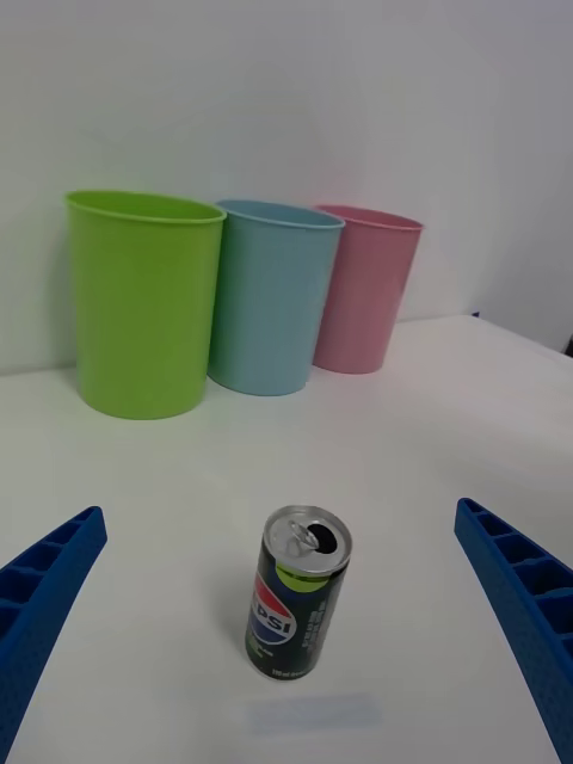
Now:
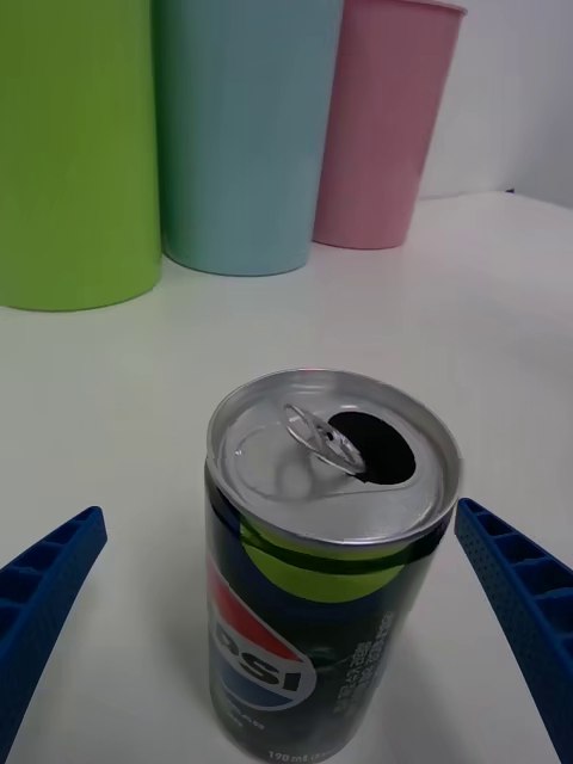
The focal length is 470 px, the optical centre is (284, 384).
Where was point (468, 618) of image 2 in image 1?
[375, 626]
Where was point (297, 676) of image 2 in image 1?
[289, 625]
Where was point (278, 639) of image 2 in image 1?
[283, 607]
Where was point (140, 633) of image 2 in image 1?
[210, 619]
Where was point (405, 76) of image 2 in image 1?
[382, 267]
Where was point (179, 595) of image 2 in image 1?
[228, 603]
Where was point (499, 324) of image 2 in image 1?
[435, 444]
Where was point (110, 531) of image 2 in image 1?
[190, 568]
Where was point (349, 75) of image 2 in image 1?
[344, 264]
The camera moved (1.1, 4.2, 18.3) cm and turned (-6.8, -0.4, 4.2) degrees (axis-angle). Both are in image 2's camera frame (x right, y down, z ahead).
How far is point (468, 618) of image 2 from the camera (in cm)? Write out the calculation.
In image 1: (375, 626)
Lens distortion: small
Without the rotation = (375, 626) rotated by (6.8, 0.4, -4.2) degrees = (388, 553)
Parallax in x = 388 - 468 = -80 px
Pixels from centre = 388 - 284 = 104 px
Depth = (focal length · move right - pixels from centre · move ahead) / parallax = (470 · 1.1 - 104 · 18.3) / (-80) = (517 - 1903.2) / (-80) = -1386.2 / (-80) = 17.3 cm
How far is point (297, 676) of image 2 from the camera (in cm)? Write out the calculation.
In image 1: (289, 625)
Lens distortion: small
Without the rotation = (289, 625) rotated by (6.8, 0.4, -4.2) degrees = (307, 557)
Parallax in y = 557 - 676 = -119 px
Pixels from centre = 557 - 384 = 173 px
Depth = (focal length · move down - pixels from centre · move ahead) / parallax = (470 · 4.2 - 173 · 18.3) / (-119) = (1974 - 3165.9) / (-119) = -1191.9 / (-119) = 10.0 cm
